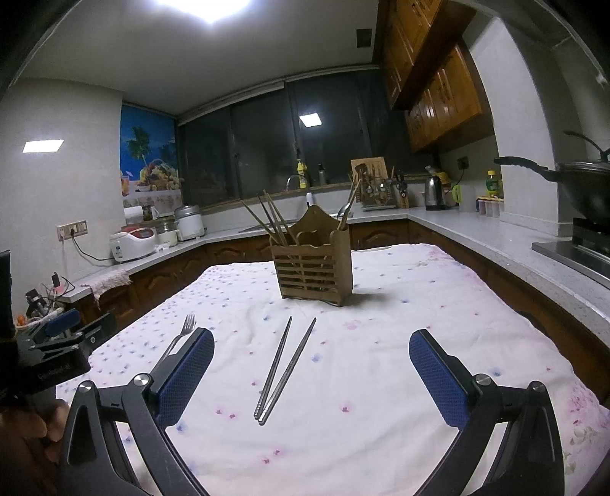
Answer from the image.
**Question:** What's farther from the viewpoint: the spot at pixel (x=325, y=248) or the spot at pixel (x=247, y=446)?
1) the spot at pixel (x=325, y=248)
2) the spot at pixel (x=247, y=446)
**Answer:** 1) the spot at pixel (x=325, y=248)

**Question:** Looking at this photo, is the spot at pixel (x=308, y=330) or the spot at pixel (x=143, y=153) farther from where the picture was taken?
1) the spot at pixel (x=143, y=153)
2) the spot at pixel (x=308, y=330)
**Answer:** 1) the spot at pixel (x=143, y=153)

**Question:** Find the depth of the spot at pixel (x=180, y=372).
1) 0.034 meters
2) 0.070 meters
**Answer:** 2) 0.070 meters

